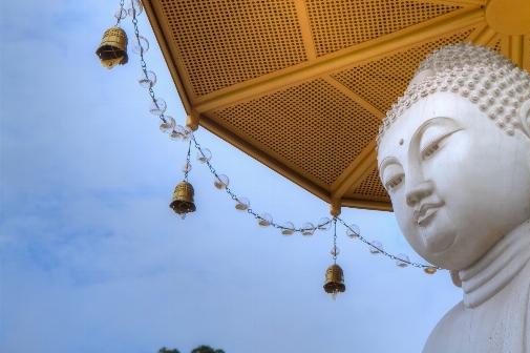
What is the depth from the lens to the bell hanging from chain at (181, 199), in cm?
723.0
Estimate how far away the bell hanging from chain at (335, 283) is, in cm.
770.3
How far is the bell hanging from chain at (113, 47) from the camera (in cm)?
582.0
